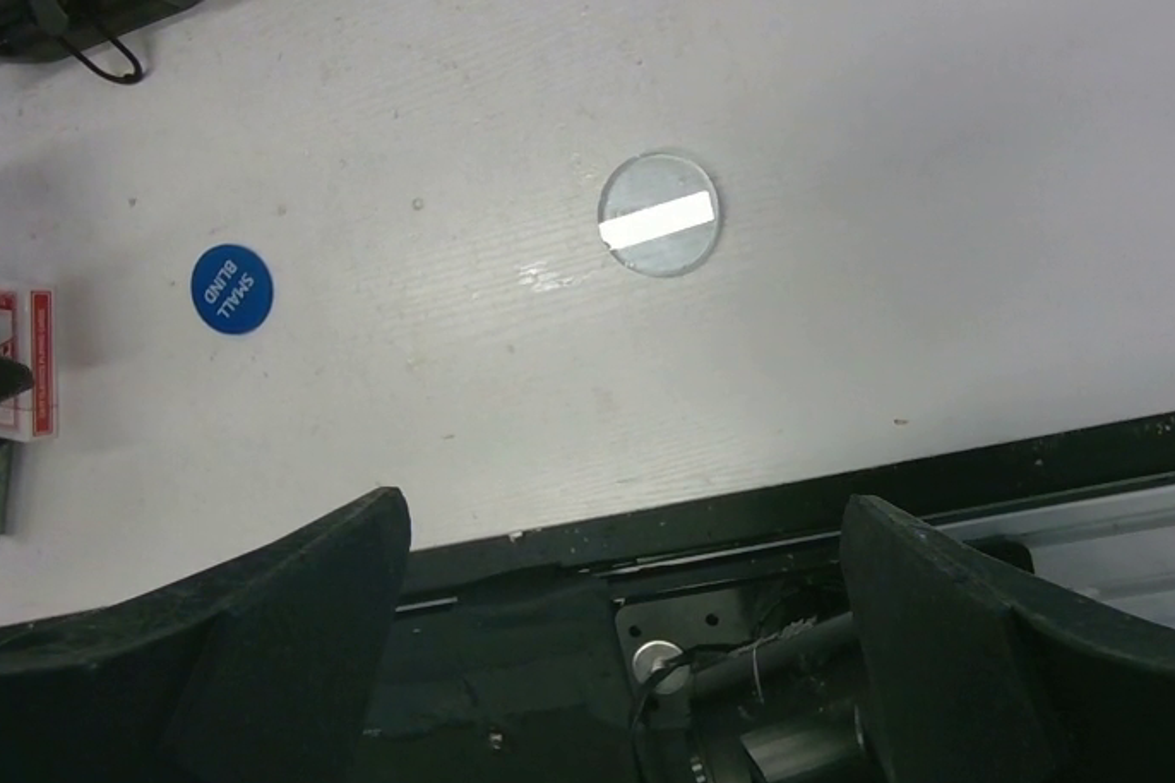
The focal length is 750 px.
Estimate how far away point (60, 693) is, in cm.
5.8
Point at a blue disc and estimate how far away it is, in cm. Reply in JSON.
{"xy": [232, 283], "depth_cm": 40.0}
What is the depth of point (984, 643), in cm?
8.7
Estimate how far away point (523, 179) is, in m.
0.364
